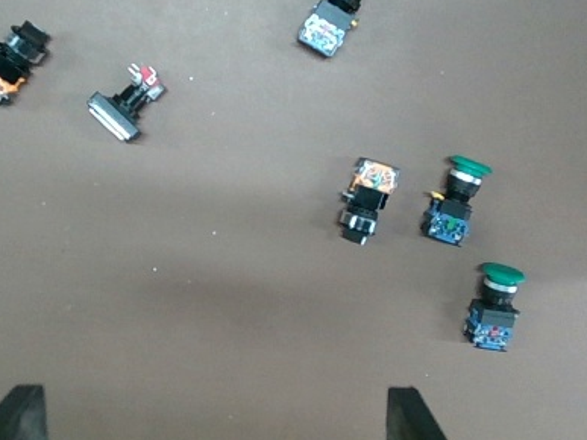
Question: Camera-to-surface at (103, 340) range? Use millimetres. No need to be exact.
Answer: 564

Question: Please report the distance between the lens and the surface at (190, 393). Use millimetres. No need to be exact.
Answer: 584

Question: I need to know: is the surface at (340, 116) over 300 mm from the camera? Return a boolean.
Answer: true

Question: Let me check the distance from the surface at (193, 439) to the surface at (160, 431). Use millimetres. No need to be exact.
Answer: 35

